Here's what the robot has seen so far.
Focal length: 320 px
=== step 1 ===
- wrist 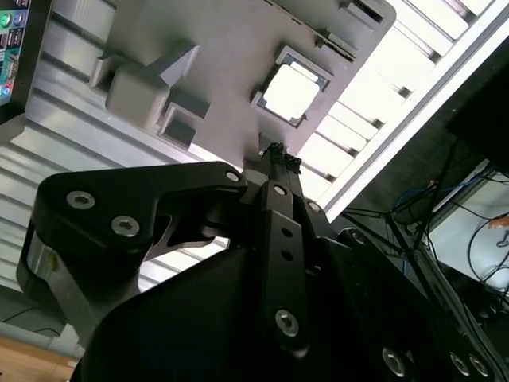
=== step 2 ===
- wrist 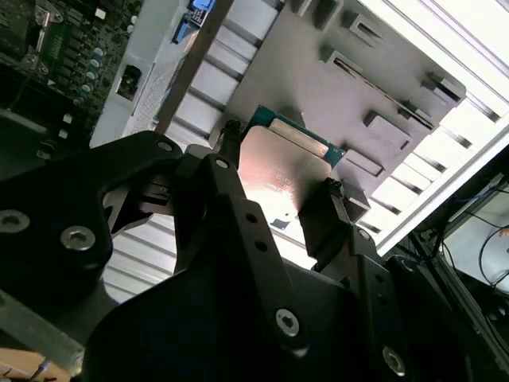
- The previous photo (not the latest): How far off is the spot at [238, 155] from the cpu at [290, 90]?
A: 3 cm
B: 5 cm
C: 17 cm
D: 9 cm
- D
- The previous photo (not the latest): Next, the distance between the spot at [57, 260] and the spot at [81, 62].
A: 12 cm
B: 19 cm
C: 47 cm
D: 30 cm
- D
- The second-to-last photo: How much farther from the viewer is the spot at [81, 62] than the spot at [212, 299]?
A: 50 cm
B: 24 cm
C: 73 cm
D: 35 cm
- B
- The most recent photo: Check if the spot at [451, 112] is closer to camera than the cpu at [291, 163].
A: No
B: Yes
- A
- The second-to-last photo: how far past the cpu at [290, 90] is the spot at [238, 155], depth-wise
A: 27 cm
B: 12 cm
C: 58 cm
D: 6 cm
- D
